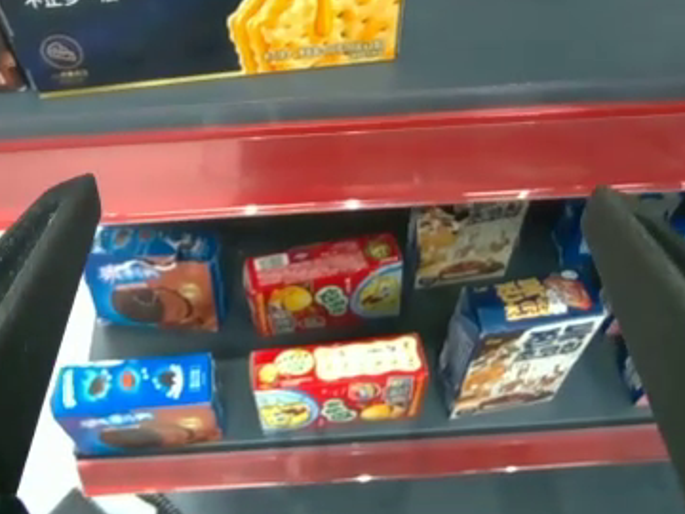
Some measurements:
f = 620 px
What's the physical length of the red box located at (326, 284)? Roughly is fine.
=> 15 cm
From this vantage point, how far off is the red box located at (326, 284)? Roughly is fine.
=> 60 cm
